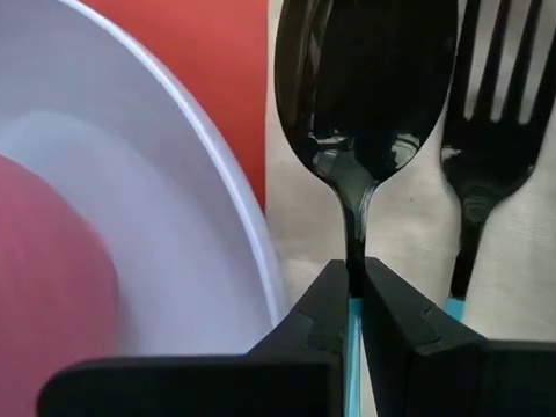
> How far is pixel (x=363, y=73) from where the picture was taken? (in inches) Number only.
3.6
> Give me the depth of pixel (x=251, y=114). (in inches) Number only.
5.5
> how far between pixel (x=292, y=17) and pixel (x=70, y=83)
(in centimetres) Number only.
11.4
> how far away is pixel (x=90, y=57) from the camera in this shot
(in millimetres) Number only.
143
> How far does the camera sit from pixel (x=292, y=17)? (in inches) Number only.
3.6
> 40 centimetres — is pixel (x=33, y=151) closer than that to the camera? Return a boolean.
True
